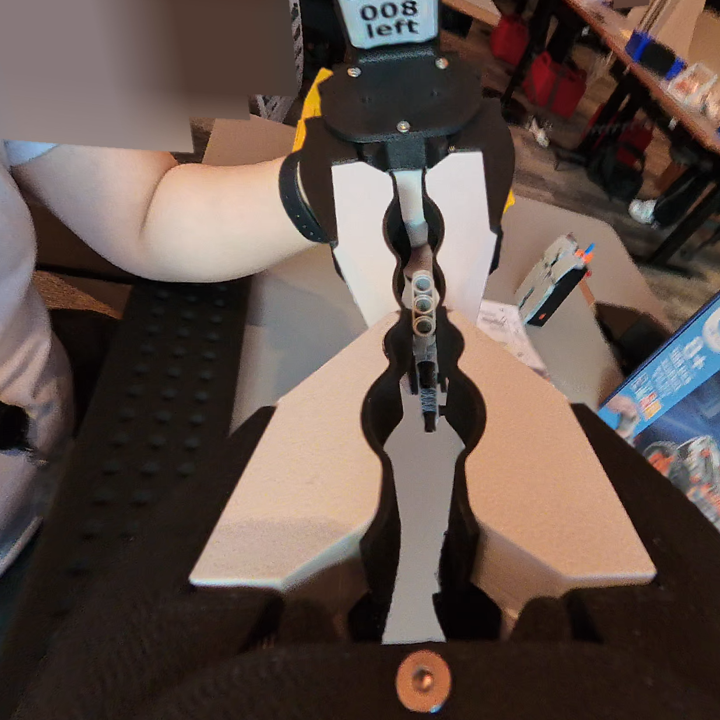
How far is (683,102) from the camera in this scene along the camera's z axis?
206.0 centimetres

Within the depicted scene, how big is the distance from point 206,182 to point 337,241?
26.8 cm

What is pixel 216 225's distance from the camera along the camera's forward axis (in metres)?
0.41

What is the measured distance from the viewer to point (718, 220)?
3.02m

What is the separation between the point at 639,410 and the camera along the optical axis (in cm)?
47.7

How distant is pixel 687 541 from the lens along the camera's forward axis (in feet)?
0.20

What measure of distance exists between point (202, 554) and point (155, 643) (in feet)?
0.04

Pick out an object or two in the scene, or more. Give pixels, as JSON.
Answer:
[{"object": "grey beam", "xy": [421, 306]}]

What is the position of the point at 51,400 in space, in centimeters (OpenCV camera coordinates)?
(-24.0, 3.3, 42.1)

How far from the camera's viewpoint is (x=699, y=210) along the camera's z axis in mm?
2131

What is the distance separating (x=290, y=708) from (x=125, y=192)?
43.8 centimetres

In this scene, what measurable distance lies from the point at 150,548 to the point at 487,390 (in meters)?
0.06

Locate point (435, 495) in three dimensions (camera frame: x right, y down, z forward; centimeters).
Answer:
(7.4, 12.5, 42.7)

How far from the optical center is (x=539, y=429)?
3.33 inches

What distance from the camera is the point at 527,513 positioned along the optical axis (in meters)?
0.07
